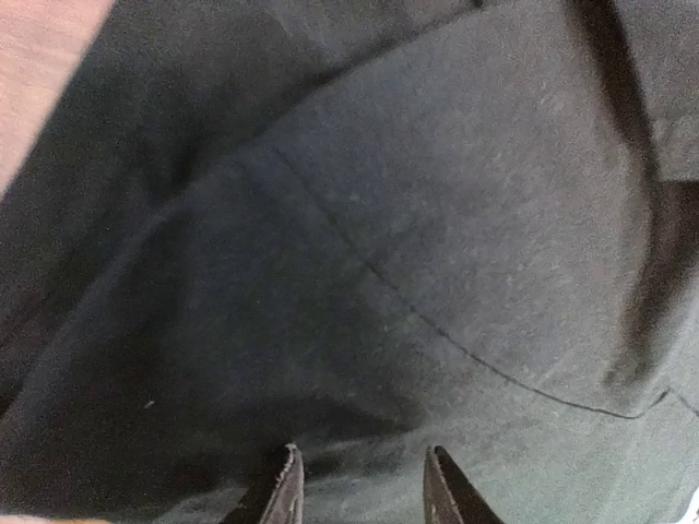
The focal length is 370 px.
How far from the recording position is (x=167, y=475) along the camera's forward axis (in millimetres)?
90

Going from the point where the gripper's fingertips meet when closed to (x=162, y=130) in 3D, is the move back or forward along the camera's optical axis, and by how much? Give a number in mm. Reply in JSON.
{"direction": "back", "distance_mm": 21}

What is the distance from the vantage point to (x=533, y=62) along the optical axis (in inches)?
3.74

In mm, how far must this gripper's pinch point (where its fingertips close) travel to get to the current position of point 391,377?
26

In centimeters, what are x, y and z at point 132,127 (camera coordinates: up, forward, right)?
(3.4, 7.0, -5.3)

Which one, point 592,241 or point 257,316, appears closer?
point 257,316

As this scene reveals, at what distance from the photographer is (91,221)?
7.3cm

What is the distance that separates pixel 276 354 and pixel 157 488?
62 millimetres

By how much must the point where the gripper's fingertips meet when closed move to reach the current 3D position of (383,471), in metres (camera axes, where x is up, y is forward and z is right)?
(-0.013, 0.017, 0.007)

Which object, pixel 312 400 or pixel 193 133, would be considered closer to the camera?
pixel 193 133

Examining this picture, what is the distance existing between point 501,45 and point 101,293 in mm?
131

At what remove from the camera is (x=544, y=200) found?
0.105 meters

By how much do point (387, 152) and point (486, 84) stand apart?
0.038 m

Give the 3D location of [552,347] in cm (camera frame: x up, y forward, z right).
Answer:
(-2.7, 12.0, 7.1)

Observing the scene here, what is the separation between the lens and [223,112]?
0.246 feet

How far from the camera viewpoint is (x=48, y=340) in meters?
0.073

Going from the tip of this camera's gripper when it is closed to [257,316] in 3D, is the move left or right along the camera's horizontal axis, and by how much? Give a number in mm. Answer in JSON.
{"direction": "left", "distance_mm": 26}

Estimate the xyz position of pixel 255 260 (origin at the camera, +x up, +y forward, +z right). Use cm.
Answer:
(0.3, 8.6, -2.5)

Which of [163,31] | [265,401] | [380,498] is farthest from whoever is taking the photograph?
[380,498]

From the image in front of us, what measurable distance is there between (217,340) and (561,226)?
11.1cm

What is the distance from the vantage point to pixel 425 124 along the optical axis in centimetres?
8.9

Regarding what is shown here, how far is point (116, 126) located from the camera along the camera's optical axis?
6.9 centimetres

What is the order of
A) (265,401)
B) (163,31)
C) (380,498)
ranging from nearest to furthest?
1. (163,31)
2. (265,401)
3. (380,498)

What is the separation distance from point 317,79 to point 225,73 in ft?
0.072

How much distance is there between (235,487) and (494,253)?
0.350 feet

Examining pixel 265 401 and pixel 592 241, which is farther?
pixel 592 241

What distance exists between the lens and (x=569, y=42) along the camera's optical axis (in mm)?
97
